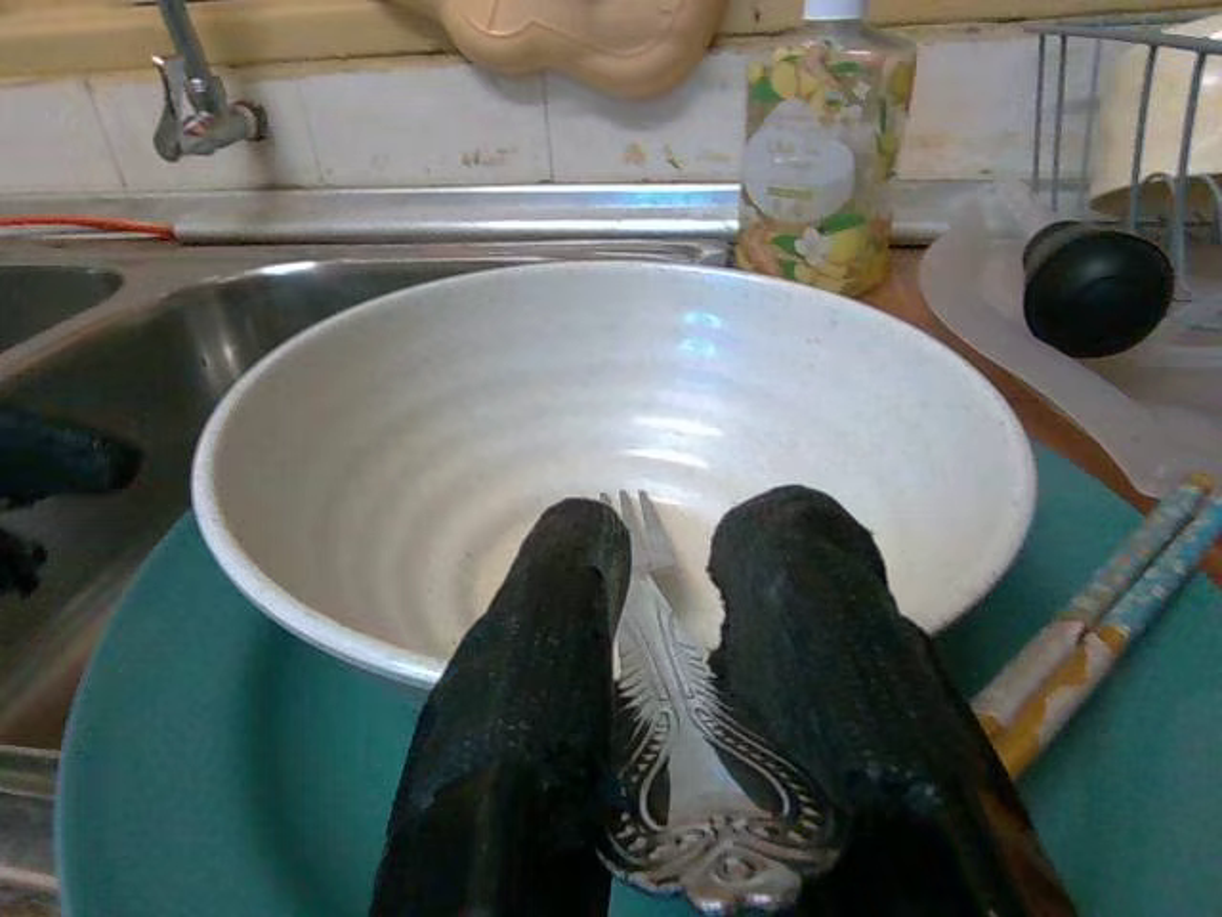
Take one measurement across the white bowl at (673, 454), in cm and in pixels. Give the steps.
Real size ~ 15.9 cm
Edges: (196, 506), (1014, 417)
Size in the image = sqrt((1014 - 196)**2 + (506 - 417)**2) = 823 px
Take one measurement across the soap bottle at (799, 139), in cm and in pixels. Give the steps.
Real size ~ 7.6 cm
Edges: (747, 132), (896, 153)
Size in the image = sqrt((896 - 747)**2 + (153 - 132)**2) = 150 px
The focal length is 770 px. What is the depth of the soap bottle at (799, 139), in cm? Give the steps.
Depth = focal length * real size / size in the image = 770 * 7.6 / 150 = 39.0 cm
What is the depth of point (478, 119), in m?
0.542
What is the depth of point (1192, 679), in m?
0.149
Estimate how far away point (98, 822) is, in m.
0.129
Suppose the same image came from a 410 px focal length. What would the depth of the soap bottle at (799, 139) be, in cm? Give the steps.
Depth = focal length * real size / size in the image = 410 * 7.6 / 150 = 20.8 cm
